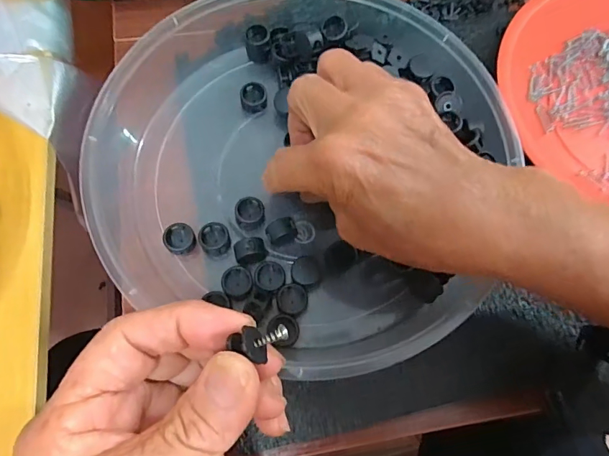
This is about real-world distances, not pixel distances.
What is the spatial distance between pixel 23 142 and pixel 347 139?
22.6 centimetres

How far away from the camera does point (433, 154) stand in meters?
0.180

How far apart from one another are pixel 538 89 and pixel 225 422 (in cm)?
28.8

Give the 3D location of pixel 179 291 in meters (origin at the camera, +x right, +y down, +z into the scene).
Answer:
(-0.070, 0.036, 0.248)

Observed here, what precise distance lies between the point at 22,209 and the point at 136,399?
17.5 cm

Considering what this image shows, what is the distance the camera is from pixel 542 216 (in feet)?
0.556

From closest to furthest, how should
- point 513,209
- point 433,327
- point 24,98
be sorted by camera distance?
point 513,209 → point 433,327 → point 24,98

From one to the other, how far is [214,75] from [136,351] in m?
0.205

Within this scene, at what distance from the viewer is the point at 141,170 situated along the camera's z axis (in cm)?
26.9

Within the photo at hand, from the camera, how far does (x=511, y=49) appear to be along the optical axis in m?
0.282

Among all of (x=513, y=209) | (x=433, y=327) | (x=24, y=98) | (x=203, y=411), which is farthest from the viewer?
(x=24, y=98)

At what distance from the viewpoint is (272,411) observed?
0.160 m

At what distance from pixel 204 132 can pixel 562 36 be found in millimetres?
258

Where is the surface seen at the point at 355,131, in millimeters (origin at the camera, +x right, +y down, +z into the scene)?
(21, -39, 176)

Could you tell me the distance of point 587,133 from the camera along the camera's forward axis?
0.287m

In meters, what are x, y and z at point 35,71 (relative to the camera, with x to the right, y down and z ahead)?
(-0.180, -0.105, 0.300)

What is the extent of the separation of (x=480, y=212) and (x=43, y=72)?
296 millimetres

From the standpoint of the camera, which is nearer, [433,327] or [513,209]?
[513,209]

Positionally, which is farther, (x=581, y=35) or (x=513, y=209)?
(x=581, y=35)

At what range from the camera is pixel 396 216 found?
0.577 ft

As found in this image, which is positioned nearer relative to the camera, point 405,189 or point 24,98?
point 405,189

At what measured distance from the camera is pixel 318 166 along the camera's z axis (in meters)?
0.179

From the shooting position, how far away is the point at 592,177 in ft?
0.908
